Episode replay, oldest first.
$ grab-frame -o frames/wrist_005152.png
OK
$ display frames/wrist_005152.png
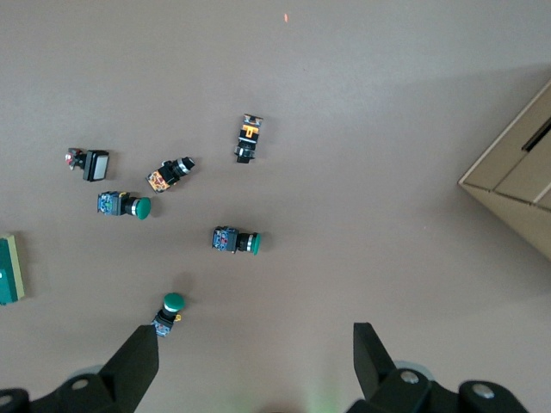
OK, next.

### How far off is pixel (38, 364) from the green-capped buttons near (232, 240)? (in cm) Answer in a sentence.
The green-capped buttons near (232, 240) and pixel (38, 364) are 49.3 cm apart.

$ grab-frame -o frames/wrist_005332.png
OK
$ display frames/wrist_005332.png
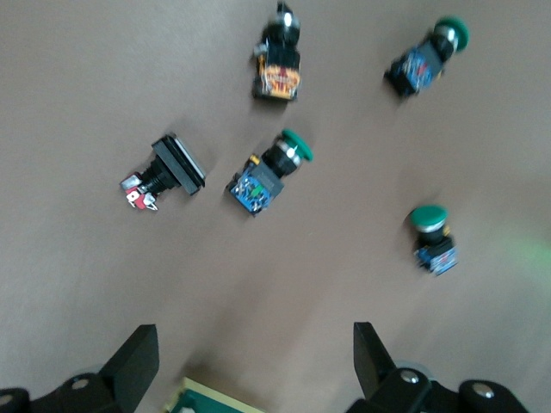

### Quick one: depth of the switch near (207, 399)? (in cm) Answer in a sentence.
From where the picture was taken, the switch near (207, 399) is about 33.0 cm away.

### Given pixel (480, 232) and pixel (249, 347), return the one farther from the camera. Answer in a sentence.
Of pixel (480, 232) and pixel (249, 347), the one with the larger depth is pixel (480, 232).

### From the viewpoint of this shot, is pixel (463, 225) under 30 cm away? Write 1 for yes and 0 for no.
0

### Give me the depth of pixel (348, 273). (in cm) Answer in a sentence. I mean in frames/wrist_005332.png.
The camera is separated from pixel (348, 273) by 37.5 cm.

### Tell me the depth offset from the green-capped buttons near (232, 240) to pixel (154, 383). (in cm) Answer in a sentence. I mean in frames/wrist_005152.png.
The depth of pixel (154, 383) exceeds that of the green-capped buttons near (232, 240) by 10.9 cm.

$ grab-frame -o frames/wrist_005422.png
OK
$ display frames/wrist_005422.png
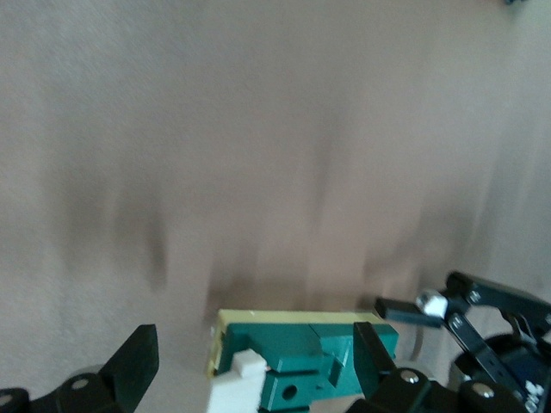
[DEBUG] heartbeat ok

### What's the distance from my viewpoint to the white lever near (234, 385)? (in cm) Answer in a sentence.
From the viewpoint of this photo, the white lever near (234, 385) is 16.0 cm away.

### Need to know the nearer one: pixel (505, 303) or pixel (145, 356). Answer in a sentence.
Out of pixel (505, 303) and pixel (145, 356), closest to the camera is pixel (145, 356).

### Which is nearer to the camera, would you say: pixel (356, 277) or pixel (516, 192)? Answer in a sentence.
Comparing how far pixel (356, 277) and pixel (516, 192) are from the camera, the nearer is pixel (356, 277).

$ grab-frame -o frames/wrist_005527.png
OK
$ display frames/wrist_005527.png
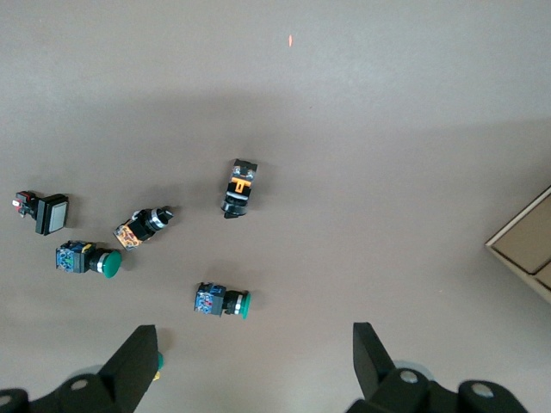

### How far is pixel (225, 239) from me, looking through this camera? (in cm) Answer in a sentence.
The camera is separated from pixel (225, 239) by 47.5 cm.

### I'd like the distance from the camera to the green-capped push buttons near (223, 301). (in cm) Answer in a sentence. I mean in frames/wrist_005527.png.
Judging by eye, the green-capped push buttons near (223, 301) are 48.2 cm from the camera.

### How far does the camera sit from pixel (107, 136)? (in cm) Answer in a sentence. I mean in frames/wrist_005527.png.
The range from the camera to pixel (107, 136) is 42.6 cm.

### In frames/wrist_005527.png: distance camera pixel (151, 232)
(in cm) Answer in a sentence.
The distance between the lens and pixel (151, 232) is 45.1 cm.

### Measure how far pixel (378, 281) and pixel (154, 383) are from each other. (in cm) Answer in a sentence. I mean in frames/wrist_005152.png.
The estimated distance from pixel (154, 383) to pixel (378, 281) is 49.1 cm.

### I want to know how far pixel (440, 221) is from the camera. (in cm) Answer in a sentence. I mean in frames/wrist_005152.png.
Along the camera's viewing axis, pixel (440, 221) is 57.7 cm out.

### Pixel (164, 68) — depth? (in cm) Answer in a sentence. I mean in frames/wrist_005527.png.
The depth of pixel (164, 68) is 39.8 cm.

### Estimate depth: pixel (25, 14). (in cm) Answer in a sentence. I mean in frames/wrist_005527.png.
Along the camera's viewing axis, pixel (25, 14) is 38.0 cm out.

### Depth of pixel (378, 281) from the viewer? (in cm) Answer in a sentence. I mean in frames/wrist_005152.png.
The z-distance from the camera to pixel (378, 281) is 60.7 cm.

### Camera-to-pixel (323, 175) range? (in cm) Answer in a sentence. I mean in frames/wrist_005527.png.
The estimated depth of pixel (323, 175) from the camera is 44.1 cm.

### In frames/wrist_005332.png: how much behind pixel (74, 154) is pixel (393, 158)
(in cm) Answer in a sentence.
Measured from the camera, pixel (393, 158) sits behind pixel (74, 154) by 9.8 cm.

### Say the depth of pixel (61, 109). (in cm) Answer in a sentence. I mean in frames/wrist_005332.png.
The camera's distance to pixel (61, 109) comes out to 25.5 cm.

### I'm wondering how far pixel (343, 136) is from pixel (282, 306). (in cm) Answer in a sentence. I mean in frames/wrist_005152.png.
Between pixel (282, 306) and pixel (343, 136), the distance is 32.6 cm.

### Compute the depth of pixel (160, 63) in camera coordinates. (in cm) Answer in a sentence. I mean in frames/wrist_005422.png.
In camera coordinates, pixel (160, 63) has a depth of 15.4 cm.

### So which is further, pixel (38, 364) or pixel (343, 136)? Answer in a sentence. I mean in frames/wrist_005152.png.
From the camera's viewpoint, the farther of pixel (38, 364) and pixel (343, 136) is pixel (38, 364).

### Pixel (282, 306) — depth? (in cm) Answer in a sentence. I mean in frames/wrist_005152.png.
Along the camera's viewing axis, pixel (282, 306) is 62.2 cm out.

